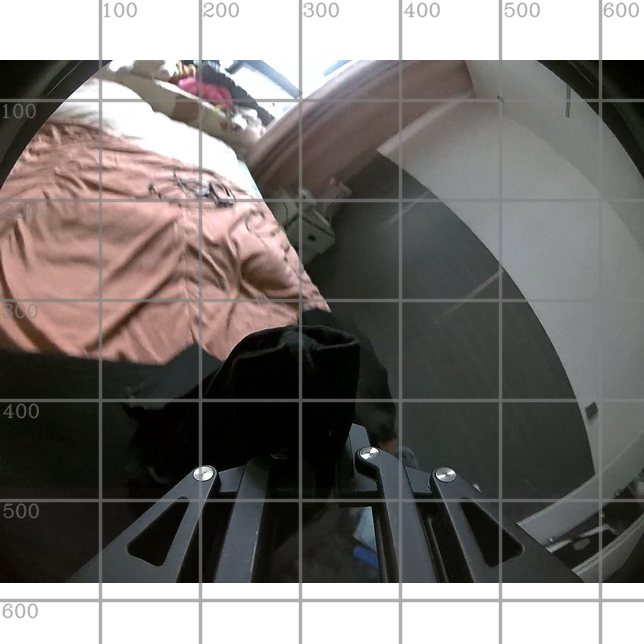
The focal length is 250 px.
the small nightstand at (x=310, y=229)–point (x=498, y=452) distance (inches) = 67
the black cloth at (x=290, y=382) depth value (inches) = 3
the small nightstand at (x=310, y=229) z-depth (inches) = 56
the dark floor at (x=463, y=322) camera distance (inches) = 44
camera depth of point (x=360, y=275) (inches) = 57
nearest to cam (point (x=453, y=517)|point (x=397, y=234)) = point (x=453, y=517)
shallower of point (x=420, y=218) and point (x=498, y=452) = point (x=498, y=452)
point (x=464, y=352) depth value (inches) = 44
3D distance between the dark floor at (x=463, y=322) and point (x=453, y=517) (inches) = 51
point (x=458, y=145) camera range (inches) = 42
